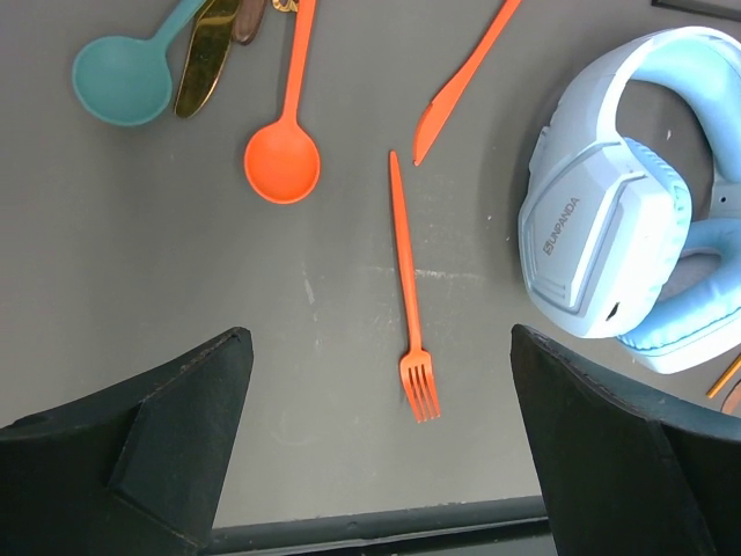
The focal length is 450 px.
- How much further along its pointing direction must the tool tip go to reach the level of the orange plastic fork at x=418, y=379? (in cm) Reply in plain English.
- I'd say 6.9 centimetres.
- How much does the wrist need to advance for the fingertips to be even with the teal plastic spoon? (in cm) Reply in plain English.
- Approximately 13.3 centimetres.
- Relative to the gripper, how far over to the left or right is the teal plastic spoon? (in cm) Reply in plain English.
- For the teal plastic spoon: 12.7 centimetres left.
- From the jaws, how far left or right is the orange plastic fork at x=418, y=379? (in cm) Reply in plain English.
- Should be 2.8 centimetres right.
